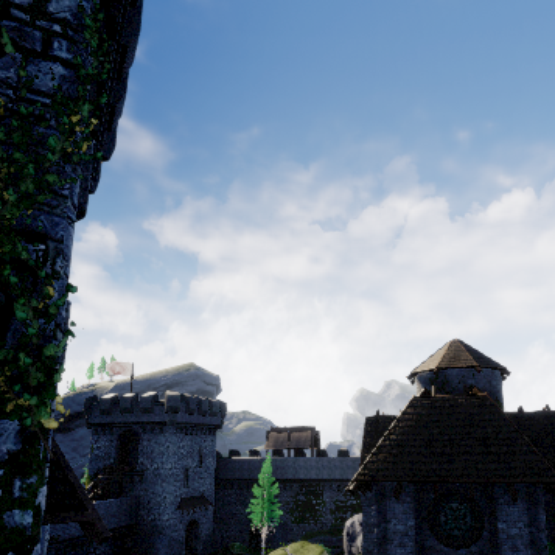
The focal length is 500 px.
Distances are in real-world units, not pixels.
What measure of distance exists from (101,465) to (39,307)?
172ft

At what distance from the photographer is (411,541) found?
16.2 m

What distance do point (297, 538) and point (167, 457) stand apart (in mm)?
19425

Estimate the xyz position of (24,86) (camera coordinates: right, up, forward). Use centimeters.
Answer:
(-334, 249, 757)

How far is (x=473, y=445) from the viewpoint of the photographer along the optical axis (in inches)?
664

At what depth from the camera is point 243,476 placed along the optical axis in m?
60.6

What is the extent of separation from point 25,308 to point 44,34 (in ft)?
13.1

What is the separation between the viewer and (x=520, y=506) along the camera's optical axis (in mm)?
15241

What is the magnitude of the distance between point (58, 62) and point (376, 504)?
1619 centimetres

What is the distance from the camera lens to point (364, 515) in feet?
91.6

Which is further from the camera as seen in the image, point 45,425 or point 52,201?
point 52,201

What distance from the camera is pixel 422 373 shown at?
101 ft

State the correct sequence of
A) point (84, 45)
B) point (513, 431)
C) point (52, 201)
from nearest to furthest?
1. point (52, 201)
2. point (84, 45)
3. point (513, 431)

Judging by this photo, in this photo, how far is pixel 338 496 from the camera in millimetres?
55866

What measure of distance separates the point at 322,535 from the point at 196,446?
669 inches

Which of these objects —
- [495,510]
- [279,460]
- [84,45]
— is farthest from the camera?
[279,460]

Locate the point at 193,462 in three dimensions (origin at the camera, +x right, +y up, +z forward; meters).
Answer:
(-8.97, -20.80, 54.21)

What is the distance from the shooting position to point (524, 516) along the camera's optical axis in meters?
15.1

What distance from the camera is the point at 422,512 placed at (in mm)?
16579

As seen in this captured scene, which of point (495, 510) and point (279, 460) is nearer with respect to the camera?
point (495, 510)

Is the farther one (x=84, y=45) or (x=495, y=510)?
(x=495, y=510)

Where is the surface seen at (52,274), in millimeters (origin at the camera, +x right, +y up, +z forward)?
(-2874, -33, 6929)

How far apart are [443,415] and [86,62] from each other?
16156mm
